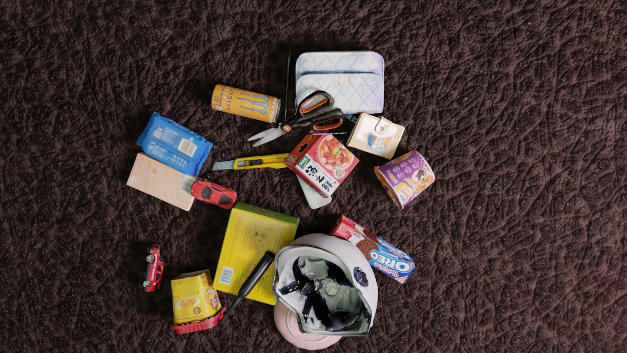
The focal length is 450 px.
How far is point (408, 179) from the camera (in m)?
0.95
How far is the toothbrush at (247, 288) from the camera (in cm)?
103.0
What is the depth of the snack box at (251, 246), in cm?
106.2
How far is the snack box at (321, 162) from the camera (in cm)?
100.4
